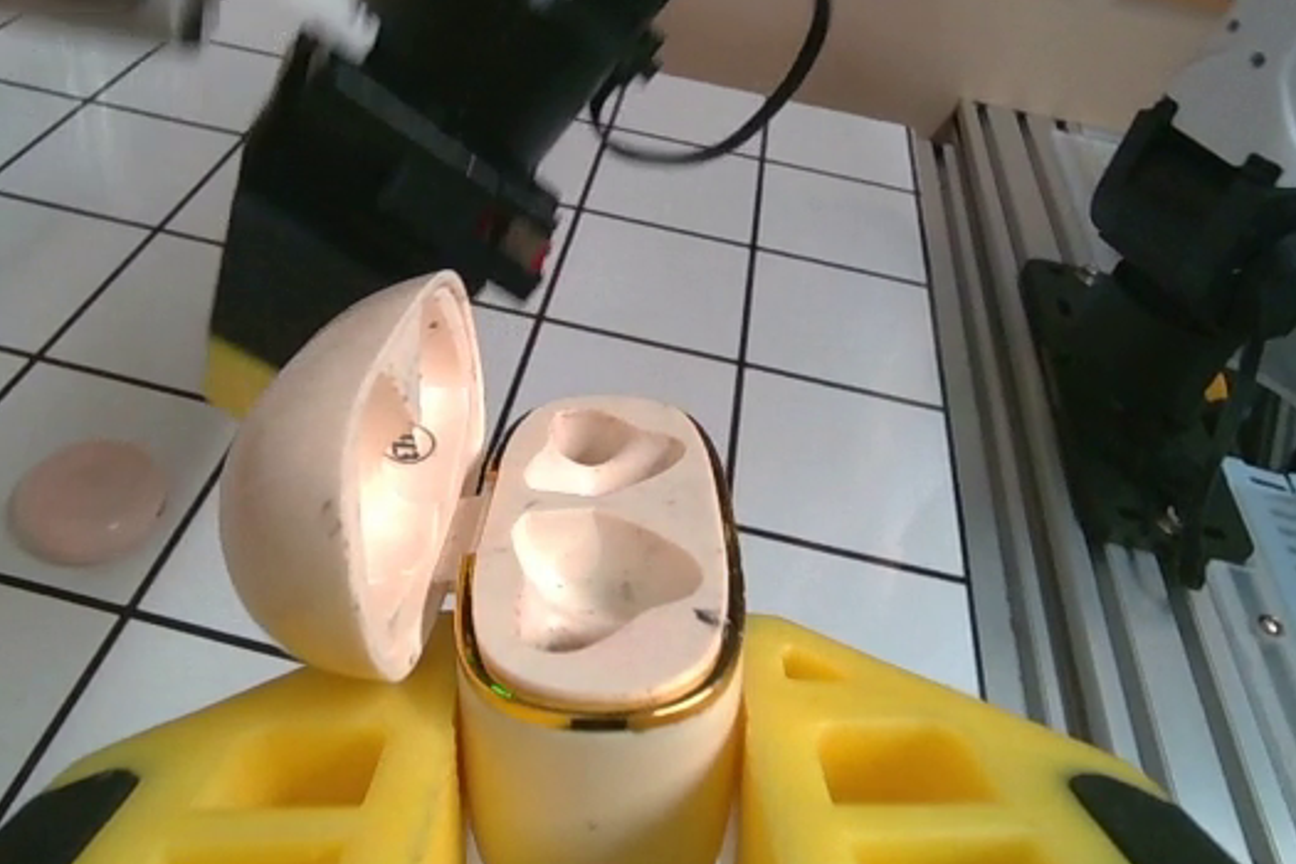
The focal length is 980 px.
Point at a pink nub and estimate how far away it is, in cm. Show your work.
Location: (87, 502)
Endpoints: (8, 502), (166, 502)
Size in the image = 166 − 8 = 158 px
Physical size ≈ 5.4 cm
Distance from the camera = focal length × physical size / size in the image = 980 × 5.4 / 158 = 33.5 cm
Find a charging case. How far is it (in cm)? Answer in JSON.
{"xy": [591, 707], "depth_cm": 6.4}
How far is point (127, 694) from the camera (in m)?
0.311
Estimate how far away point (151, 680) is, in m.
0.316
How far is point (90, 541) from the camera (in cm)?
33.8
